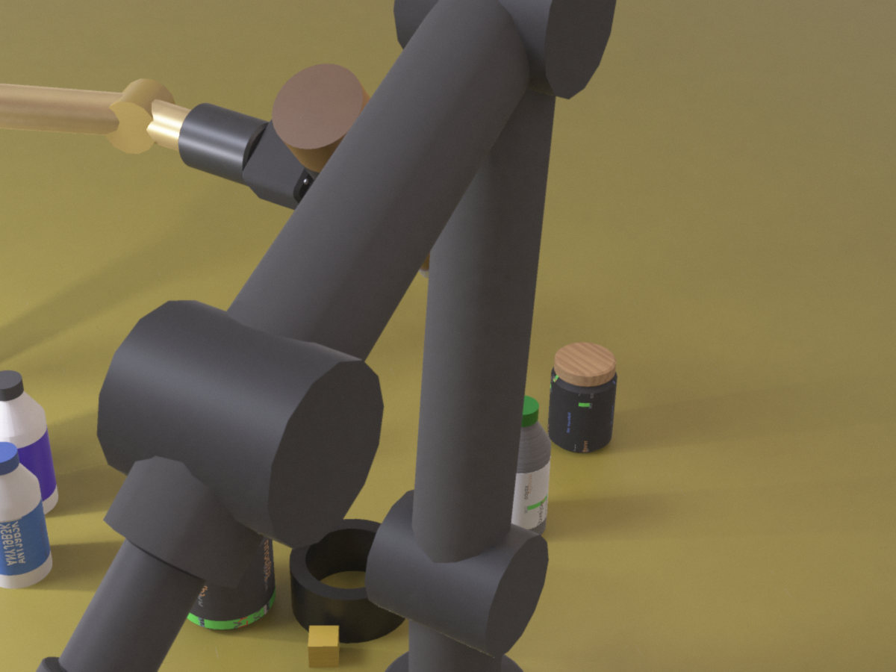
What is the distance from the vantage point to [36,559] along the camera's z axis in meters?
1.24

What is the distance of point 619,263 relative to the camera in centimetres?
174.3

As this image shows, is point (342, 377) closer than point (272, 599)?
Yes

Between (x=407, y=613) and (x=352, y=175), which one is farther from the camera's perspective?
(x=407, y=613)

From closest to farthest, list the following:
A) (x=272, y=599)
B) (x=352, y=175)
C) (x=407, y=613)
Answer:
(x=352, y=175), (x=407, y=613), (x=272, y=599)

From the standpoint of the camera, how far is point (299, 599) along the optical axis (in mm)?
1199

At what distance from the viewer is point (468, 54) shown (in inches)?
30.76

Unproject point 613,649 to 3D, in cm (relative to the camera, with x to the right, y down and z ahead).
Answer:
(13.6, 25.8, 119.5)

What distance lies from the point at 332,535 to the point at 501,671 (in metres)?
0.20

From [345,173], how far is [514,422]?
0.929ft

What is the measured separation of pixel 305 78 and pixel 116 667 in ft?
1.98

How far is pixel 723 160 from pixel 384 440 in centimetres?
79.0

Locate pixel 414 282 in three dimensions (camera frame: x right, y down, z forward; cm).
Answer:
(-3.9, -6.3, 169.9)

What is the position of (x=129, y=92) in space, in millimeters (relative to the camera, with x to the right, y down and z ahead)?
(-298, -227, 1355)

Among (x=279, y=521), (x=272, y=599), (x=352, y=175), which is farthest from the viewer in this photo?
(x=272, y=599)

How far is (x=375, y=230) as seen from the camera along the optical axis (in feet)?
2.34

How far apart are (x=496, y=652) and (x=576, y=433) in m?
0.42

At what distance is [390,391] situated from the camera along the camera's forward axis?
150.7cm

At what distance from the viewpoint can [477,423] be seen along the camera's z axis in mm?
944

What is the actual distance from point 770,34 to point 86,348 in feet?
4.43

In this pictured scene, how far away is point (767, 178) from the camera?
194.7 cm

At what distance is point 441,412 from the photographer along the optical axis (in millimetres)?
948

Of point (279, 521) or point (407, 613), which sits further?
point (407, 613)
